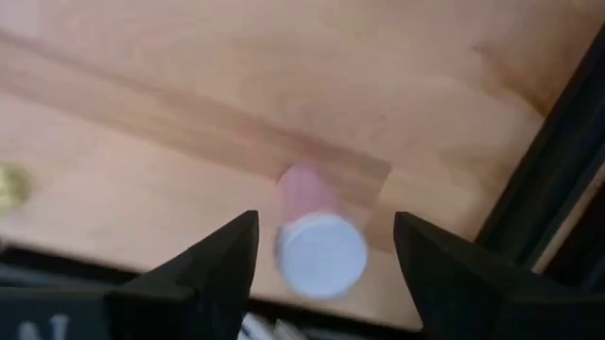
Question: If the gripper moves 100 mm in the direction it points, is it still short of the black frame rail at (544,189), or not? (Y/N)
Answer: N

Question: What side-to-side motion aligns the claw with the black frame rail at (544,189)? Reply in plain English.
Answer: 111 mm right to line up with the black frame rail at (544,189).

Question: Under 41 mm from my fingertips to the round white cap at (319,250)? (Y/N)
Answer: Y

